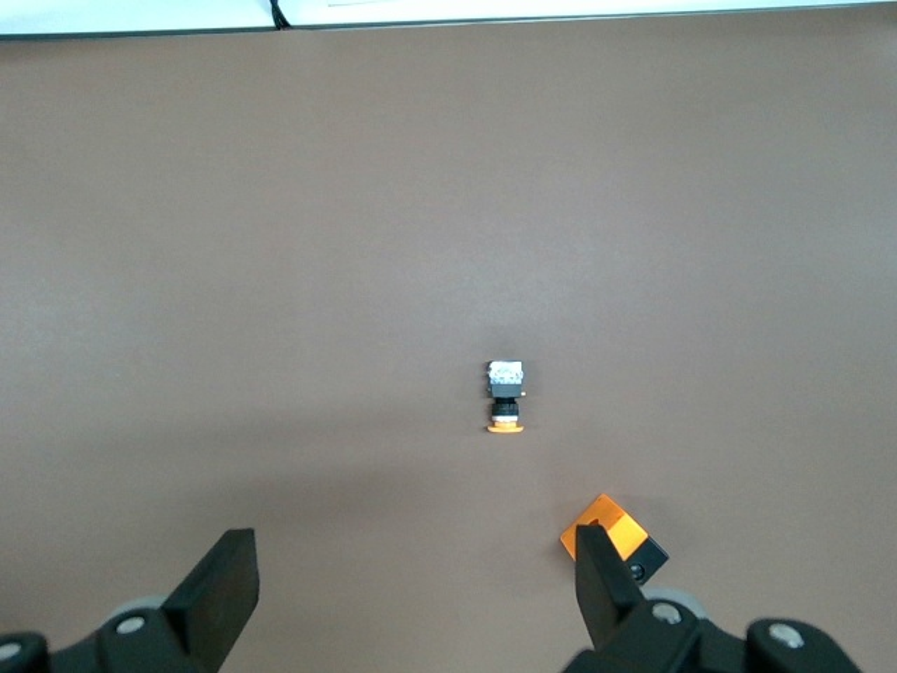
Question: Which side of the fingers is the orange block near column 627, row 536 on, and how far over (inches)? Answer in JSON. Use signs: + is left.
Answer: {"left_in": -7.4}

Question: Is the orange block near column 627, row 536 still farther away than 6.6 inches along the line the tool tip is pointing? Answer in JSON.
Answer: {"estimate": true}

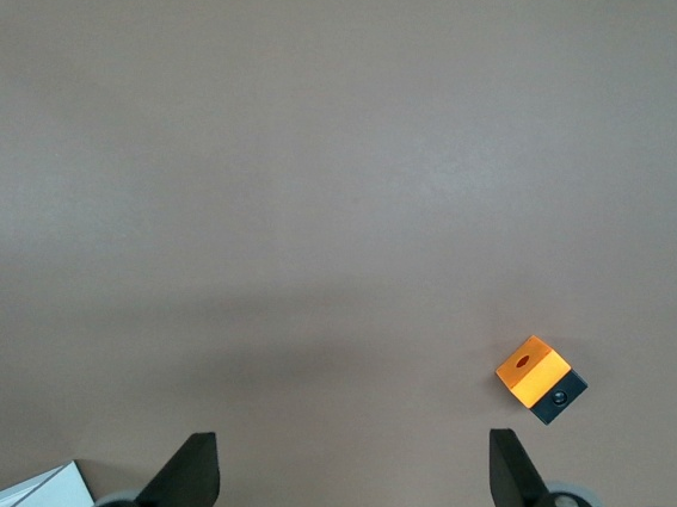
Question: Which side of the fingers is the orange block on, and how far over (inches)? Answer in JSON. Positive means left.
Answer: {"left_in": -7.6}

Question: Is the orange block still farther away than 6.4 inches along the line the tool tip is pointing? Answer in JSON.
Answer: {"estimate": true}

